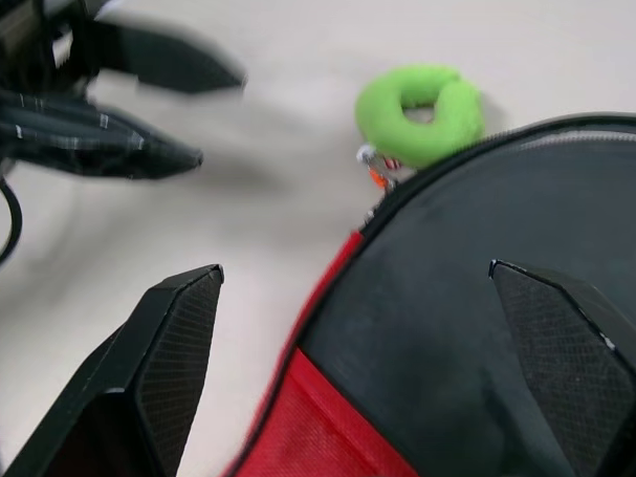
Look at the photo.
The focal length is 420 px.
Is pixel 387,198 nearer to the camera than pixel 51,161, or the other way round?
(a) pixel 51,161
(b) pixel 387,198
(a)

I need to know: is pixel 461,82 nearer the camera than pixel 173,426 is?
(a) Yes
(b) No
(b)

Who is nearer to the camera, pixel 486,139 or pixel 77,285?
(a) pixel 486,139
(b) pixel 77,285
(a)

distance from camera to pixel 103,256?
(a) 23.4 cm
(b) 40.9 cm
(a)

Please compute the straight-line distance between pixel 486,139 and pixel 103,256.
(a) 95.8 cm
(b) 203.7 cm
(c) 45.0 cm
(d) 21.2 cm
(d)

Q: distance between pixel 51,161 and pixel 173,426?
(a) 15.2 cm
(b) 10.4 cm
(b)

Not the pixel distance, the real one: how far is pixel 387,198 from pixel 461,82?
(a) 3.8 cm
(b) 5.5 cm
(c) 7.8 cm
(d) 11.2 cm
(c)

